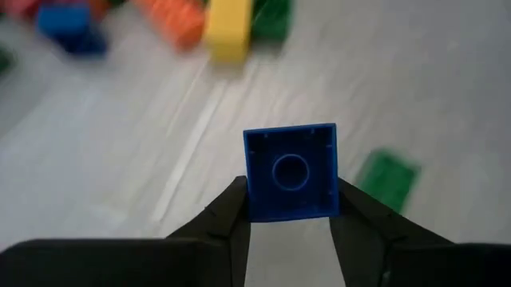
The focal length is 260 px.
Input: To reach the small square blue plastic brick at x=290, y=152, does the green block at x=387, y=174 need to go left or right, judging by the image? Answer in JSON.
Output: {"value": "left"}
Input: Is a finger opening of 70 mm too small for the small square blue plastic brick at x=290, y=152? Answer in JSON.
Output: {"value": false}
Input: If someone dragged the small square blue plastic brick at x=290, y=152 to the green block at x=387, y=174, would that drag bring the object closer to the camera or farther from it? Answer in JSON.
Output: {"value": "farther"}
